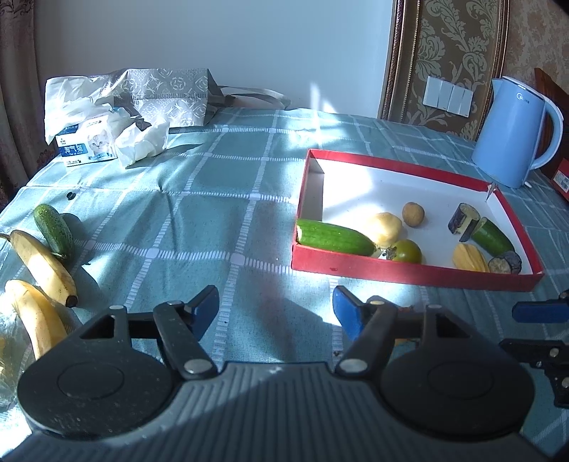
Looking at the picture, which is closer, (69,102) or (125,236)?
(125,236)

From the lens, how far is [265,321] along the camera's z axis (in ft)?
0.636

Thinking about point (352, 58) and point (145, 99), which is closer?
point (145, 99)

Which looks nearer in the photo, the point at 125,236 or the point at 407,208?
the point at 125,236

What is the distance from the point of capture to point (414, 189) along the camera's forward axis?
13.54 inches

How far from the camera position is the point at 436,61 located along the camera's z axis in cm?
52.8

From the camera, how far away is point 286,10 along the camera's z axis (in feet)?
1.788

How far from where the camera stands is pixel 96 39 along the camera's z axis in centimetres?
56.9

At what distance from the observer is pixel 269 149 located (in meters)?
0.420

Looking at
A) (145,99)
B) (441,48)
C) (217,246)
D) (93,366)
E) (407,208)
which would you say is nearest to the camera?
(93,366)

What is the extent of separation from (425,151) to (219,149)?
0.411 meters

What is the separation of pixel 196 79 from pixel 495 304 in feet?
1.885

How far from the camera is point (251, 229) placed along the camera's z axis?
0.892 ft

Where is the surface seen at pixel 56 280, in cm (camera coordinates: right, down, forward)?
(-19.2, 4.8, 16.8)

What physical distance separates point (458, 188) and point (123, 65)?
3.164 feet

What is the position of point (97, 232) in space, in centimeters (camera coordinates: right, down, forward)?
(-20.9, 0.8, 26.0)

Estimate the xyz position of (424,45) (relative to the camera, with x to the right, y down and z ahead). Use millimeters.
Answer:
(401, -486, 506)

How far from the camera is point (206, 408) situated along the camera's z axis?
45 millimetres

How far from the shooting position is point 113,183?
33.4cm

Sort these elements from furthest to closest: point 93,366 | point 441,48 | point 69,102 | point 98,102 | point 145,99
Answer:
point 441,48 → point 145,99 → point 98,102 → point 69,102 → point 93,366

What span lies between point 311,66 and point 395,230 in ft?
2.031

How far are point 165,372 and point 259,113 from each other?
0.582 m

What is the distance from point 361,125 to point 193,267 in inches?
19.34
